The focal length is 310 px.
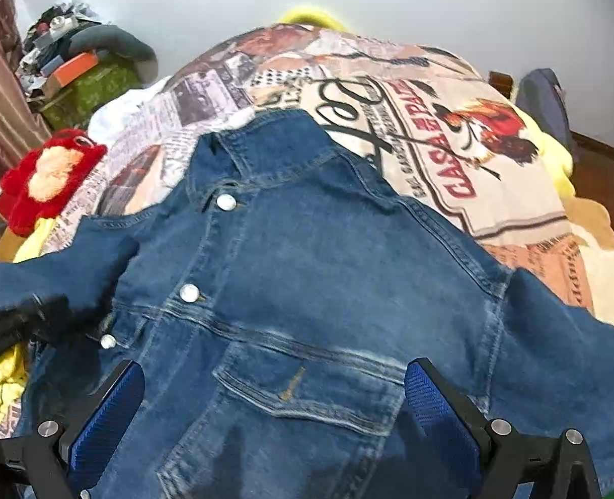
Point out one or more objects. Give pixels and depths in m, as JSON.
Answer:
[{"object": "printed newspaper-collage bedspread", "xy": [436, 142], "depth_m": 0.335}]

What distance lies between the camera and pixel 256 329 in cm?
23.1

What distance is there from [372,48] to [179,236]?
571mm

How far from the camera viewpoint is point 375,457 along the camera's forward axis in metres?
0.147

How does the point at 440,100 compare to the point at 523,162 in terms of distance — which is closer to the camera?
the point at 523,162

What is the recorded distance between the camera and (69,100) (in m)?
1.090

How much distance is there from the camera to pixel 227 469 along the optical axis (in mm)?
144

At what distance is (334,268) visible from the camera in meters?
0.251

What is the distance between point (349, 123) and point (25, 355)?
21.77 inches

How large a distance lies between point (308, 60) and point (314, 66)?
30 mm

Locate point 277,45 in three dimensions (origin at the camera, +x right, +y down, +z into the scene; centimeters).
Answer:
(-5.3, -44.8, 57.1)

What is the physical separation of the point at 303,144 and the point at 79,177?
0.542 m

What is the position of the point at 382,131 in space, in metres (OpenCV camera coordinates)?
(0.090, -0.137, 0.338)

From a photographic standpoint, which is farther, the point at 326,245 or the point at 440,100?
the point at 440,100

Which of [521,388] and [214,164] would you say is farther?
[214,164]

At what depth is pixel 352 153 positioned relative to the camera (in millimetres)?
289

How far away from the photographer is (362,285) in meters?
0.238

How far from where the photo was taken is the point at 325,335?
0.216 meters
